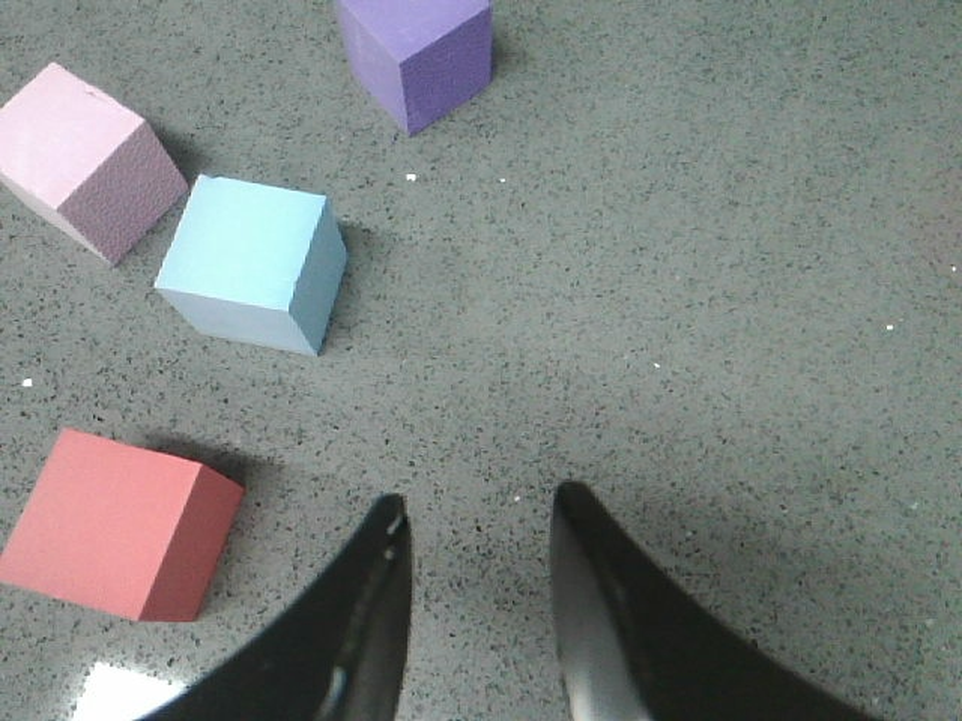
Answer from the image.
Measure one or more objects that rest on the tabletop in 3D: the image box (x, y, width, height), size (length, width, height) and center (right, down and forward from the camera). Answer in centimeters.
- light blue cube: [155, 176, 192, 178]; [6.4, 6.2, 6.1]; [-10.5, -4.1, 35.9] cm

